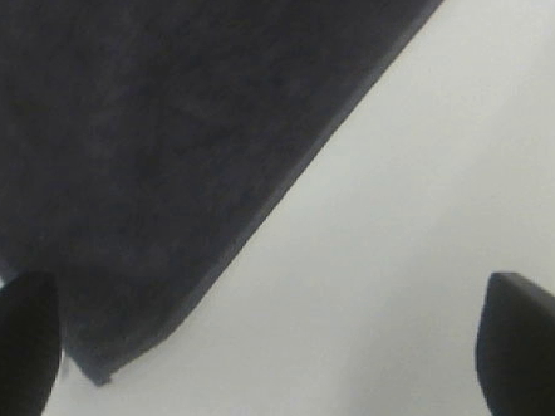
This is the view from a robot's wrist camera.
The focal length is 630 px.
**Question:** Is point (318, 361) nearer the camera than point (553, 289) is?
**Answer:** yes

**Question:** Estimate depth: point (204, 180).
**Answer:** roughly 25.2cm

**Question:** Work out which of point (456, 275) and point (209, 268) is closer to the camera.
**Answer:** point (209, 268)

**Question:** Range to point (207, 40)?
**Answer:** roughly 25.5cm

